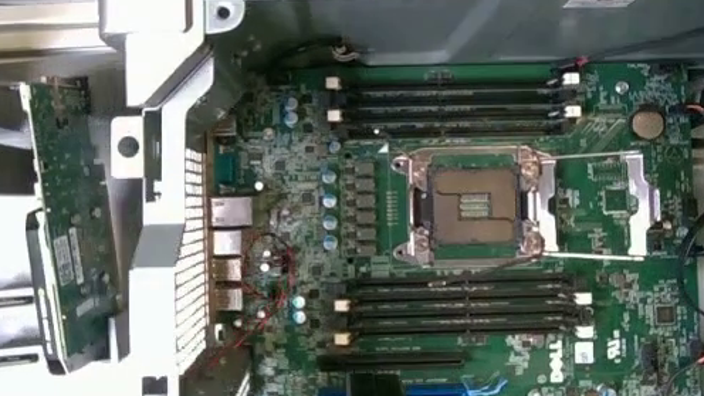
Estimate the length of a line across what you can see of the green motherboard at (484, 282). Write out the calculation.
True span ≈ 27.5 cm
Opposite edges: (245, 286), (675, 280)
Apparent span = √((675 − 245)² + (286 − 280)²) = 430 px
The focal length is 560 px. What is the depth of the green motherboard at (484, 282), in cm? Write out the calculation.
Distance = focal length × true span ÷ apparent span = 560 × 27.5 ÷ 430 = 35.8 cm
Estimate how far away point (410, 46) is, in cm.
32.3
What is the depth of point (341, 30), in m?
0.294
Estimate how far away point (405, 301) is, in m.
0.354
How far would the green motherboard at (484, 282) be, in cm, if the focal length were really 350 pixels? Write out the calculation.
Distance = focal length × true span ÷ apparent span = 350 × 27.5 ÷ 430 = 22.4 cm
